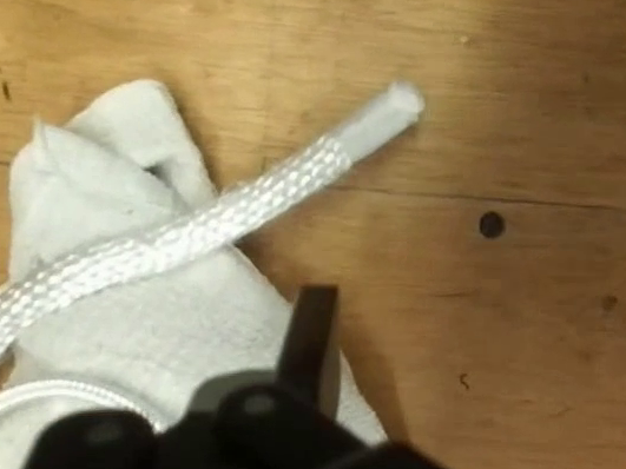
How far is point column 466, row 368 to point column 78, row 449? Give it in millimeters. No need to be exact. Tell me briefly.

My estimate is 210 millimeters.

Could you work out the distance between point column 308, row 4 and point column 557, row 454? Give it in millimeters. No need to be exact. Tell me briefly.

179 millimeters or so.

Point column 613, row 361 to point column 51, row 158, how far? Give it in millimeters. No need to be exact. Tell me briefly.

I'd say 198 millimeters.

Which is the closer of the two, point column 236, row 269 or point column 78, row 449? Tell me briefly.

point column 78, row 449

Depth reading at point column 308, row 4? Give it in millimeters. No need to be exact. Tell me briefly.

Roughly 293 millimeters.

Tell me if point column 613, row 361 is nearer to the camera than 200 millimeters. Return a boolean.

false

